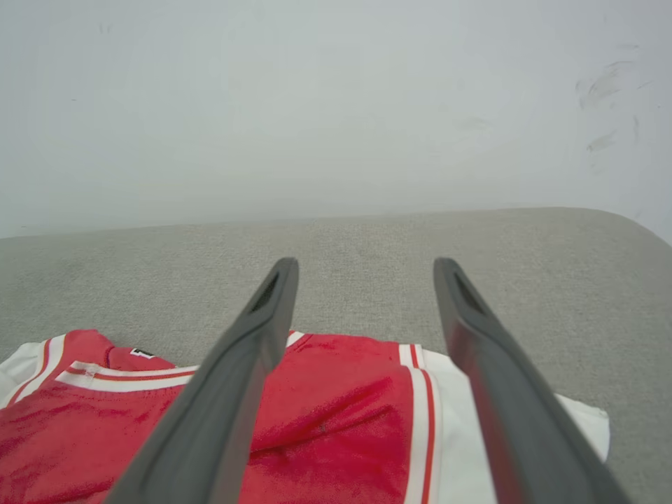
Question: Do you think the point at x=307, y=150 or the point at x=430, y=382 is closer to the camera?
A: the point at x=307, y=150
B: the point at x=430, y=382
Answer: B

Question: Between the point at x=50, y=332 and the point at x=262, y=52, how far is it?
A: 43 centimeters
B: 30 centimeters
Answer: A

Question: From where the camera stands, is the point at x=222, y=390 or the point at x=262, y=52 closer?
A: the point at x=262, y=52
B: the point at x=222, y=390
Answer: B

Question: Is the separation between the point at x=11, y=259 and the camera under 19 centimeters?
A: Yes
B: No
Answer: B

Question: Camera-to-point at x=50, y=332 range?
A: 81 centimeters
B: 21 centimeters
C: 51 centimeters
D: 33 centimeters
Answer: D

